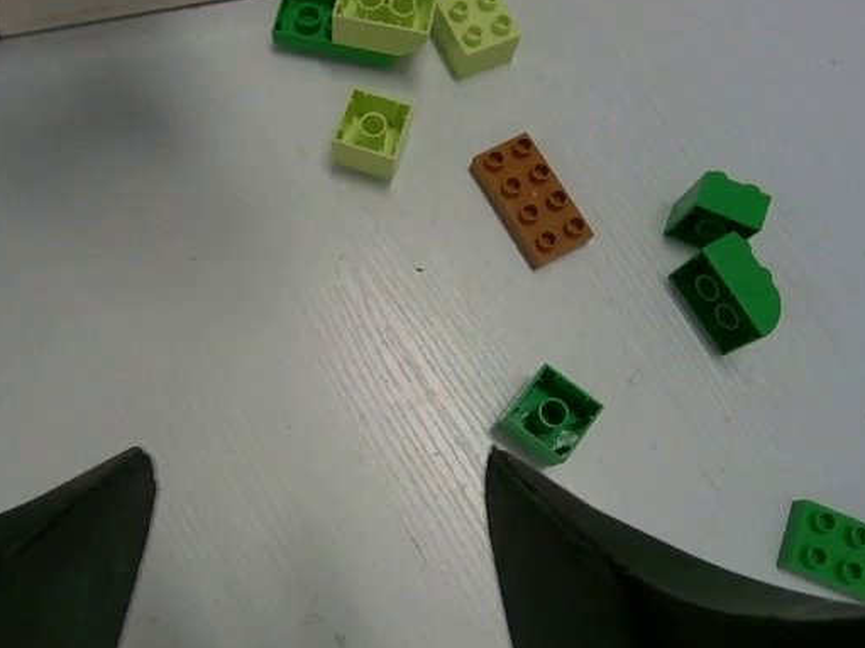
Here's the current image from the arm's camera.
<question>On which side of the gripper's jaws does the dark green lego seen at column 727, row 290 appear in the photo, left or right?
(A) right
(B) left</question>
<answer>A</answer>
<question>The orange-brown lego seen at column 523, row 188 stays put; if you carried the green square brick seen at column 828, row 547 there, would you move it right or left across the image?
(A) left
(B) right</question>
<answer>A</answer>
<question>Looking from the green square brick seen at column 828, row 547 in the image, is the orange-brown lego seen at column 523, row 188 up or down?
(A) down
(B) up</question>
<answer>B</answer>
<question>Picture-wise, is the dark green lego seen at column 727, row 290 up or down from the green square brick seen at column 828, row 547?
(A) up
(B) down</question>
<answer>A</answer>
